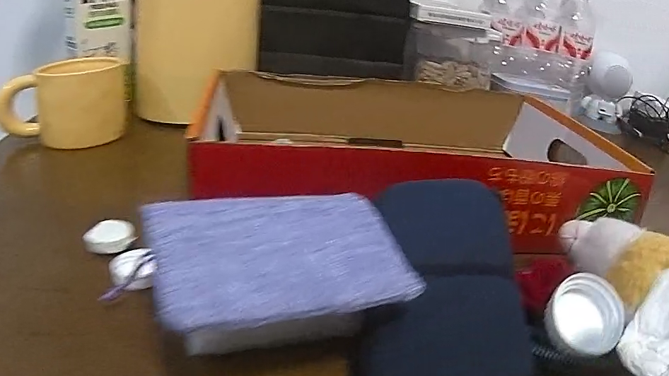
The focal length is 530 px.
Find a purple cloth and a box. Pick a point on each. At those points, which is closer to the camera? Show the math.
Purple cloth: pixel (245, 262), depth ≈ 19.8 cm
Box: pixel (370, 131), depth ≈ 52.7 cm
Comparison: 19.8 < 52.7
Closer to the camera: purple cloth
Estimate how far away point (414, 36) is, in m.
0.658
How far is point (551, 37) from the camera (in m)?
0.709
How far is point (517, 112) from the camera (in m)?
0.536
